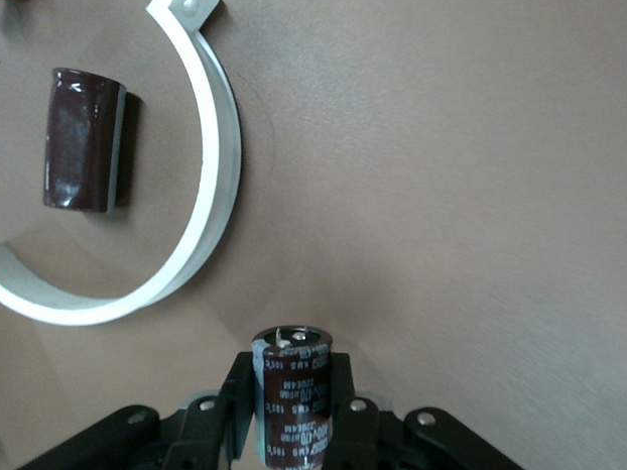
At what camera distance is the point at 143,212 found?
0.629 ft

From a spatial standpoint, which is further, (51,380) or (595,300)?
(51,380)

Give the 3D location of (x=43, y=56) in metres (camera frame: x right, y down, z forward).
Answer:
(-0.135, -0.089, 0.197)

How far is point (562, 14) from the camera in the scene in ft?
0.487

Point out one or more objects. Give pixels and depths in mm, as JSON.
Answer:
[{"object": "dark capacitor", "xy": [290, 396], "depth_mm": 135}, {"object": "white curved bracket", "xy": [208, 188], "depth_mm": 158}]

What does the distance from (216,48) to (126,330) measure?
144 millimetres

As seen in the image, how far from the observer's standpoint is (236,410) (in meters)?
0.124

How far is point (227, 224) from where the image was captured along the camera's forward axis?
18.2 cm

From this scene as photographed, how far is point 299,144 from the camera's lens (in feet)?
0.567

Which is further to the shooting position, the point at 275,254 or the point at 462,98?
the point at 275,254

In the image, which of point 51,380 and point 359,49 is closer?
point 359,49

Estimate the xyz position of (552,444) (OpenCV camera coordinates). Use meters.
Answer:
(0.100, 0.088, 0.160)

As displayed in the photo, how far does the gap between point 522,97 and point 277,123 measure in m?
0.101

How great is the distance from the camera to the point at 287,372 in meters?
0.135

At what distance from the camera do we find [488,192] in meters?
0.158

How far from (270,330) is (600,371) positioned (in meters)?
0.134

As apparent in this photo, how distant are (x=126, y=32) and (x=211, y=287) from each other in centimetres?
12.8

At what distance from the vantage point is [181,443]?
0.092 metres
